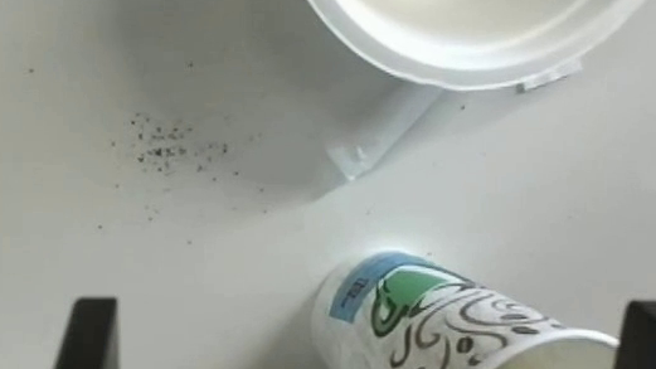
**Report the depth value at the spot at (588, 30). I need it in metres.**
0.327 m

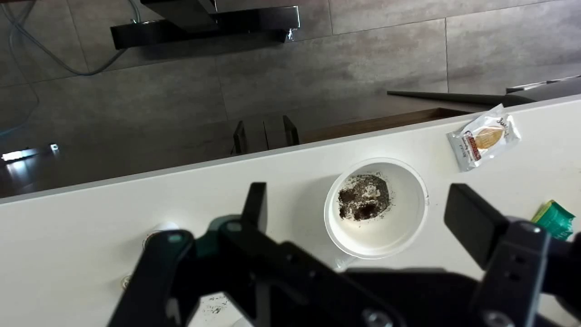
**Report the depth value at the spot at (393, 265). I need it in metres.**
0.557 m

